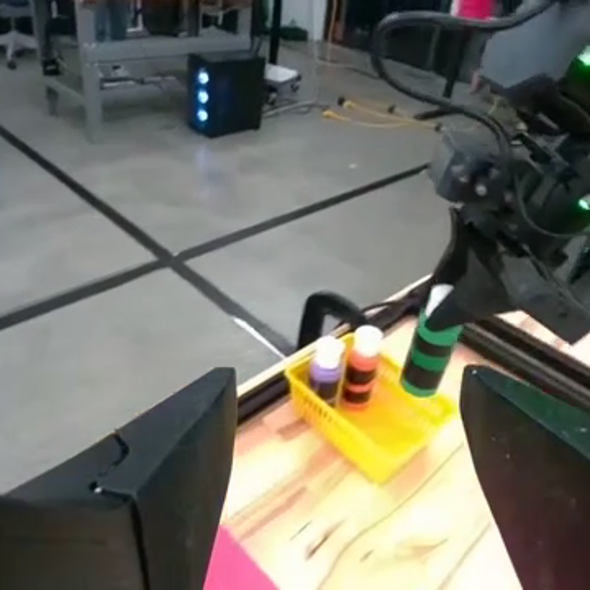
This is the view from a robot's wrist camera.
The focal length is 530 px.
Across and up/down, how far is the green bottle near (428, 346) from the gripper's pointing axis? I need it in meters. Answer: To center the green bottle near (428, 346) on the tool axis, the gripper moves 0.08 m right and 0.12 m down.
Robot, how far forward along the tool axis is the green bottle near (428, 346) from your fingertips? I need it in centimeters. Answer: Depth-wise, along the approach, the green bottle near (428, 346) lies in front of the fingers by 29 cm.
